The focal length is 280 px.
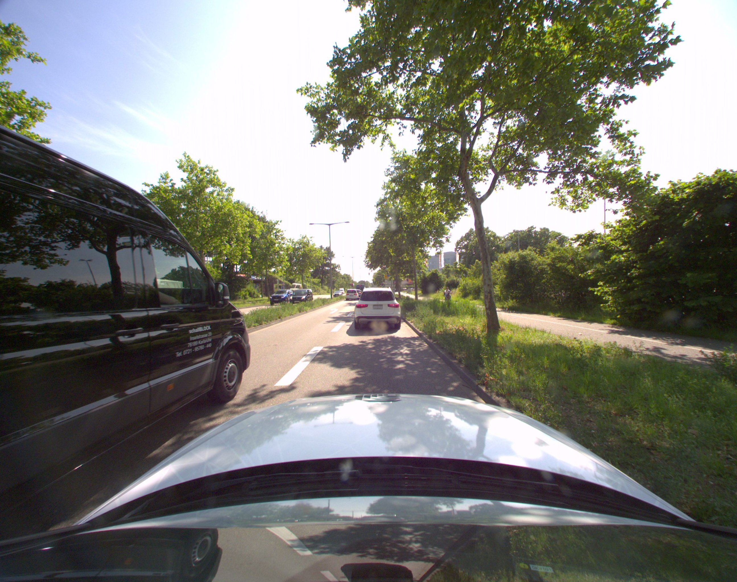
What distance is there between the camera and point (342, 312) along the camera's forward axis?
19317 millimetres

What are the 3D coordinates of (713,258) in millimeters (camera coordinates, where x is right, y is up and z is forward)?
(10170, 923, 8242)

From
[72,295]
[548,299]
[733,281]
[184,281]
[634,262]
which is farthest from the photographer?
[548,299]

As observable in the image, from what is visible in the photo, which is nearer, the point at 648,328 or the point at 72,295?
the point at 72,295

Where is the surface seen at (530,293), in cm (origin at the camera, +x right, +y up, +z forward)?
(1048, -31, 1848)

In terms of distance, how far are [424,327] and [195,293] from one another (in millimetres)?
7474

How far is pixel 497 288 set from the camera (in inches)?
919

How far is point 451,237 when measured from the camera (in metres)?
25.5

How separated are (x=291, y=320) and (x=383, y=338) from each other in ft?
23.8

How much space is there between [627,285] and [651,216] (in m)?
2.62

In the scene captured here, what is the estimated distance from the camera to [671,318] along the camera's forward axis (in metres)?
8.82

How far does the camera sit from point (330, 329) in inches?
430

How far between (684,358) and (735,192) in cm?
538

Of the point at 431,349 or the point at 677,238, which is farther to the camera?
the point at 677,238

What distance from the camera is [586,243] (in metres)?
11.9

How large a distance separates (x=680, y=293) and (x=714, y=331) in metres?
1.61

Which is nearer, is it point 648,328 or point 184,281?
point 184,281

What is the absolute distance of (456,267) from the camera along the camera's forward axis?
215ft

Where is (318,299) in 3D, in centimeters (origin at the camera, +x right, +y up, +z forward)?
(-552, -105, 2738)

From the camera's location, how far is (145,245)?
2.58 m

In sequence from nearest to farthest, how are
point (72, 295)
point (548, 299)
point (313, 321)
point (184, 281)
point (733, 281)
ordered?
point (72, 295)
point (184, 281)
point (733, 281)
point (313, 321)
point (548, 299)

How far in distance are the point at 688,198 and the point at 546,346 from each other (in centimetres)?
612

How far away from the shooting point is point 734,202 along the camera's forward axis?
7399mm
